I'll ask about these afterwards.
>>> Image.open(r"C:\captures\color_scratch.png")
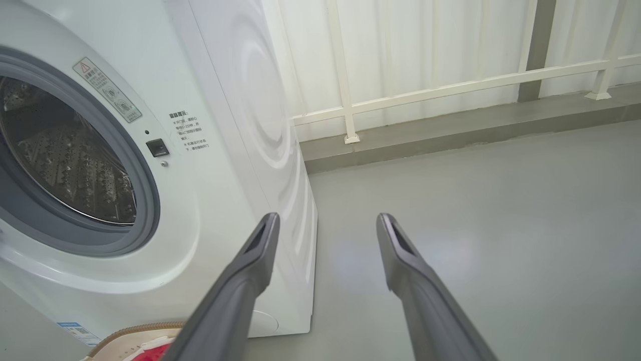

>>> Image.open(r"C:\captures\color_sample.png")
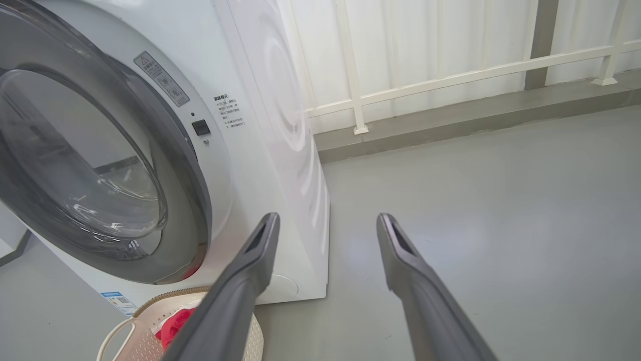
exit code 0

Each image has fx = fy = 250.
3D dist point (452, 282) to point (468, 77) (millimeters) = 1080
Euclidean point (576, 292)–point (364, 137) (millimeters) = 995
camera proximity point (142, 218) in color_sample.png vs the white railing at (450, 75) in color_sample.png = point (142, 218) in color_sample.png
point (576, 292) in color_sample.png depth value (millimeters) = 487
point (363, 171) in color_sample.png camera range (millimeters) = 1144
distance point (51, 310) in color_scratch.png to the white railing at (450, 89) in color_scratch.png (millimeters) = 1590
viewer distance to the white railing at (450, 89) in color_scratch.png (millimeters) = 1153
